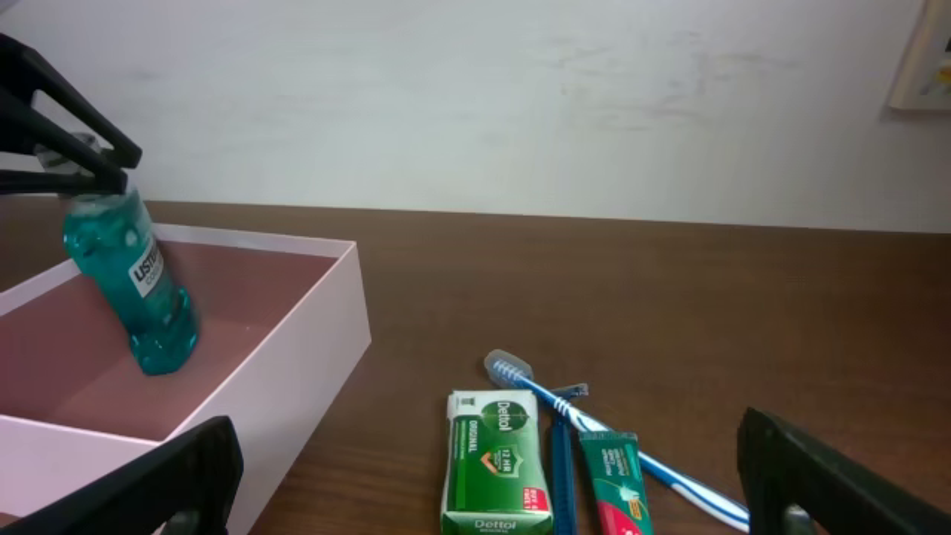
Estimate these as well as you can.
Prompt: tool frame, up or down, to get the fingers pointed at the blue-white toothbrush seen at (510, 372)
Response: Down

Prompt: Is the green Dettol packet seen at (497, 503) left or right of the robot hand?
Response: Right

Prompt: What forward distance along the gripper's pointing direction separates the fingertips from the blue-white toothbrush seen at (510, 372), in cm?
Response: 20.1 cm

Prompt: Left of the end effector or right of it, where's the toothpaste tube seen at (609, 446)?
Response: Right

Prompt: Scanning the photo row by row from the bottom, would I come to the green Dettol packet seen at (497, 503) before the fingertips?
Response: Yes

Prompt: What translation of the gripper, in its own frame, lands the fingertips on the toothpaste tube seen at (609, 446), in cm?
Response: Right by 8.0 cm, down by 14.1 cm, forward by 14.0 cm

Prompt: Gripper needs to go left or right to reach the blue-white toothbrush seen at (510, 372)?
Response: Right

